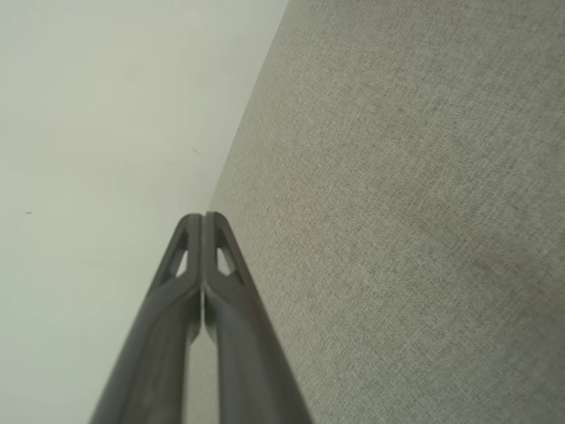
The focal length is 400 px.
Q1. Of the spot at pixel (529, 166) and the spot at pixel (368, 81), which one is farther from the camera?
(A) the spot at pixel (529, 166) (B) the spot at pixel (368, 81)
A1. B

Q2. how far away is the spot at pixel (511, 421) from the camera in this shot
(A) 0.096 m (B) 0.043 m (C) 0.064 m (D) 0.143 m
A2. D

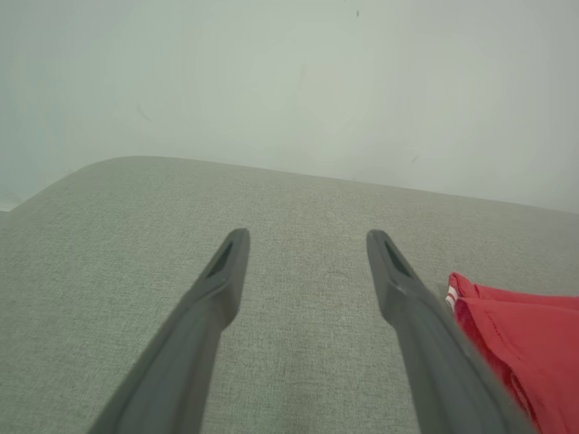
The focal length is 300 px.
Q3. Of the spot at pixel (73, 392) and the spot at pixel (26, 236), which one is farther from the camera?
(A) the spot at pixel (73, 392) (B) the spot at pixel (26, 236)
A3. B

Q4. how far away is the spot at pixel (70, 389) from the camera in this shot
(A) 0.084 m (B) 0.170 m
A4. B

